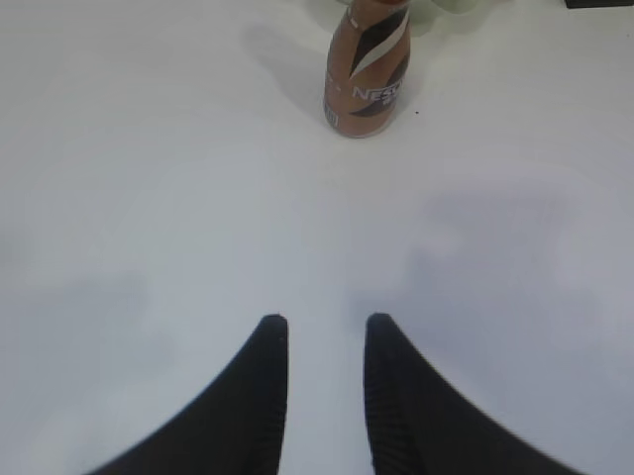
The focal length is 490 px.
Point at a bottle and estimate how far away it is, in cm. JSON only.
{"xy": [368, 79], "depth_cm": 33.4}
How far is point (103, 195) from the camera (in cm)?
37.3
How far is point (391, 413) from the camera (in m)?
0.087
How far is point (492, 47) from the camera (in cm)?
45.0
